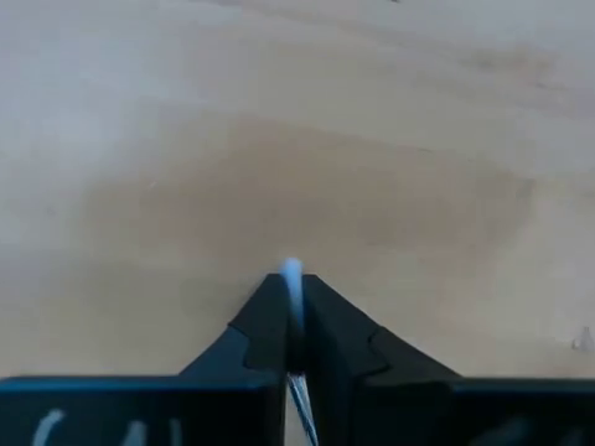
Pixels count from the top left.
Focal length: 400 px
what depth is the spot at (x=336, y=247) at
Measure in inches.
The depth is 4.2 inches.
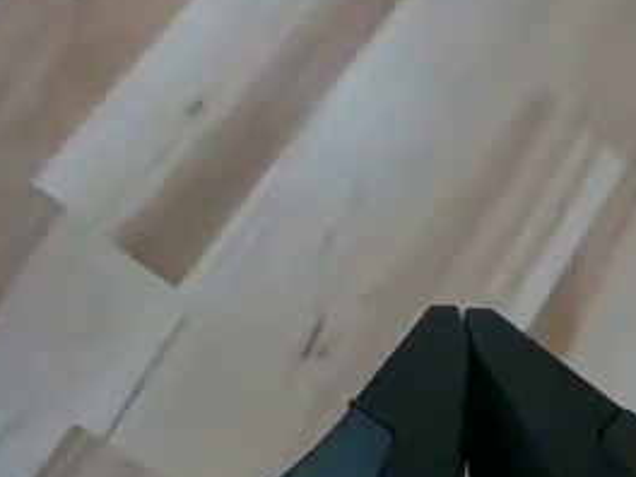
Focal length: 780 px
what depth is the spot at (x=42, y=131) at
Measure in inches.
The depth is 7.9 inches.
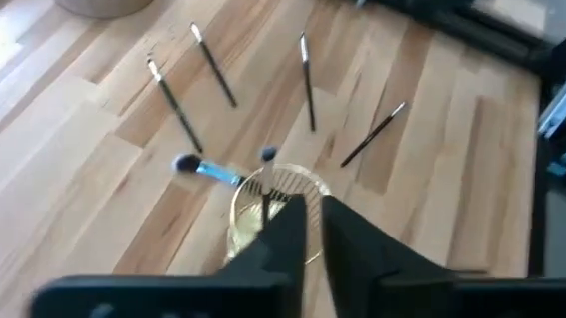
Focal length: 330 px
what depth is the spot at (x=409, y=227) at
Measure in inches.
The depth is 14.4 inches.
